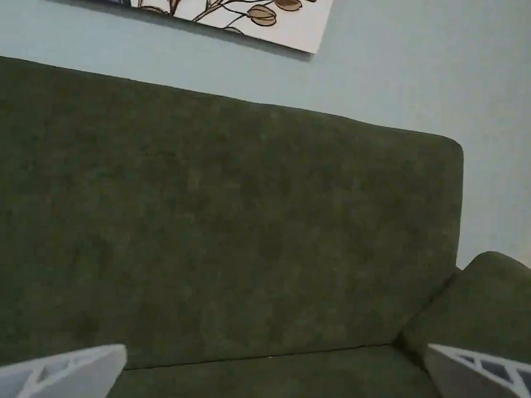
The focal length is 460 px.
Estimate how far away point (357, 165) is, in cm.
86.5
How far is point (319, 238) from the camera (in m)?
0.825
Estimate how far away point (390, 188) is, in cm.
90.0
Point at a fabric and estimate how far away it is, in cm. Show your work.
Location: (183, 226)
Endpoints: (192, 362), (204, 94)
Size in pixels = sqrt((204 - 192)^2 + (362 - 94)^2) = 268 px
Physical size: about 43.7 cm
Depth = focal length * physical size / size in pixels = 460 * 43.7 / 268 = 75.0 cm
